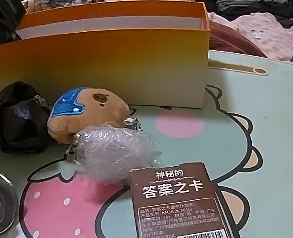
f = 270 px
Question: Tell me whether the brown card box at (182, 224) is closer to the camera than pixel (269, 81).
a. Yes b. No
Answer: a. Yes

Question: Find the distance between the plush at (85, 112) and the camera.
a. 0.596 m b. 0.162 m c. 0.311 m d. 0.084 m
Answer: b. 0.162 m

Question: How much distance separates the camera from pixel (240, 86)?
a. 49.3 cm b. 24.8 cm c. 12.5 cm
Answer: b. 24.8 cm

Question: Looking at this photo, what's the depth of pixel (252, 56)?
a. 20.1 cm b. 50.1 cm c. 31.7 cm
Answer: c. 31.7 cm

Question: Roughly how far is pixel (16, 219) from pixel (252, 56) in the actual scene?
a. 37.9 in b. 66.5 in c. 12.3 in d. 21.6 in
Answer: c. 12.3 in

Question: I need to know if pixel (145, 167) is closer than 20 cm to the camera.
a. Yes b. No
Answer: a. Yes

